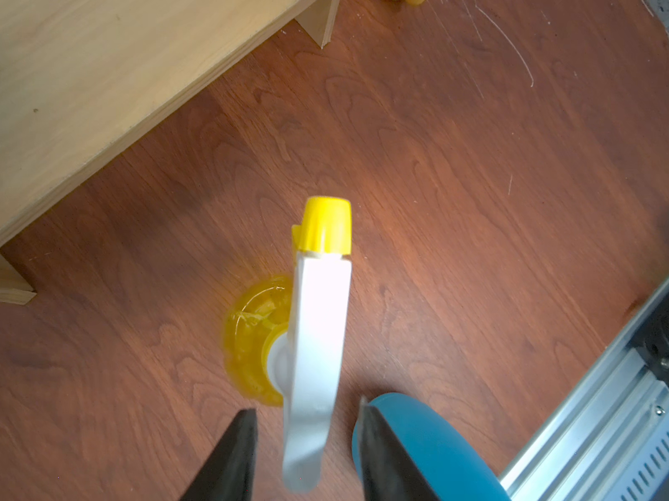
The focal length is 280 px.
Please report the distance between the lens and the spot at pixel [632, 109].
409 millimetres
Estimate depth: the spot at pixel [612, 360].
339 millimetres
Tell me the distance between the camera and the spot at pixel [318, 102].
301 millimetres
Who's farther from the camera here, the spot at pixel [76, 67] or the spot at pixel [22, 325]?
the spot at pixel [22, 325]
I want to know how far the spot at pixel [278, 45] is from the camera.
299 millimetres
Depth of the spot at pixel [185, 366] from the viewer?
231 millimetres
